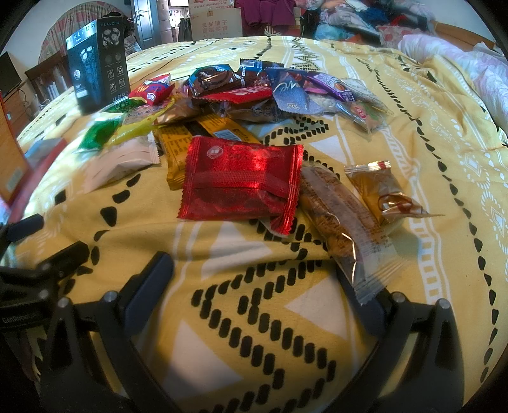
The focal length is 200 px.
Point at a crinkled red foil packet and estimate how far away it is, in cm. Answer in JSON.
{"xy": [241, 184], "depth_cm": 10.8}
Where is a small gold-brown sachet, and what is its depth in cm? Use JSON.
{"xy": [377, 184], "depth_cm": 11.5}
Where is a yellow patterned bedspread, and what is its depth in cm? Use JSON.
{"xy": [412, 178], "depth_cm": 13.5}
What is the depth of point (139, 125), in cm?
17.0
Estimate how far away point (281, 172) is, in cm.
11.0
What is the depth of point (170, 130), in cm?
15.9
